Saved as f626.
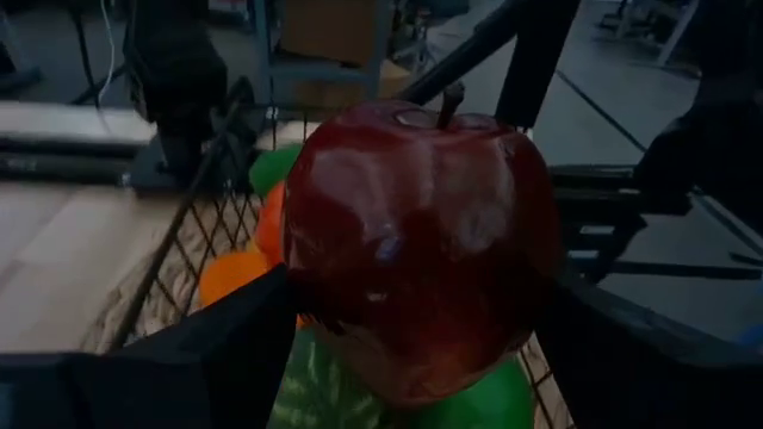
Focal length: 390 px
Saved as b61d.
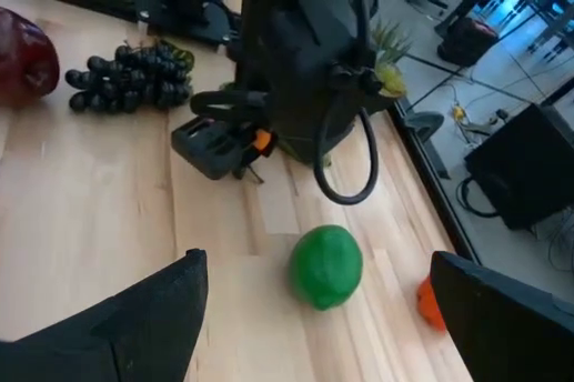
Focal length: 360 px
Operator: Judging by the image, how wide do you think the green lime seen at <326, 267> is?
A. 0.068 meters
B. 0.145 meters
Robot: A
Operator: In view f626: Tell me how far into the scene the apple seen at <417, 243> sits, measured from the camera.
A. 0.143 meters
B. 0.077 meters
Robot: B
